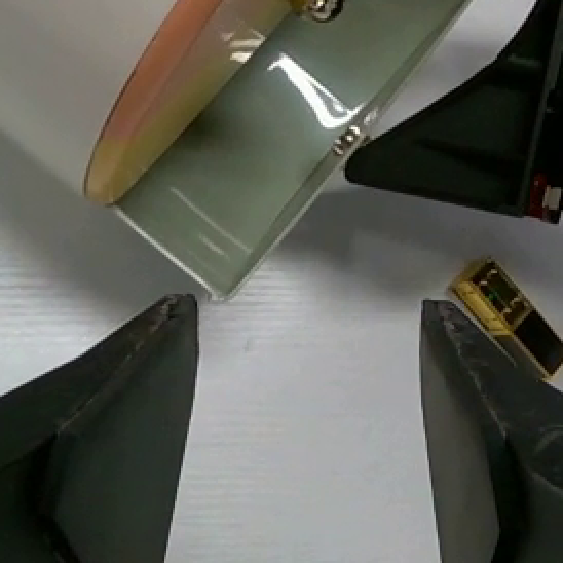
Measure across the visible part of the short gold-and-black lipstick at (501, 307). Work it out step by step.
Physical span ≈ 7.7 cm
Opposite edges: (464, 270), (560, 366)
Span in pixels = √((560 − 464)² + (366 − 270)²) = 136 px
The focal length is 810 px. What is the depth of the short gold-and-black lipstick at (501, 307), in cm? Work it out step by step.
Depth = focal length × physical span ÷ span in pixels = 810 × 7.7 ÷ 136 = 45.9 cm
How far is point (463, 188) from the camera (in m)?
0.341
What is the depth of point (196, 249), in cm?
32.4
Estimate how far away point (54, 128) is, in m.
0.240
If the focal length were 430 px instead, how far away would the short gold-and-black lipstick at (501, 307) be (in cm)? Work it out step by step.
Depth = focal length × physical span ÷ span in pixels = 430 × 7.7 ÷ 136 = 24.3 cm
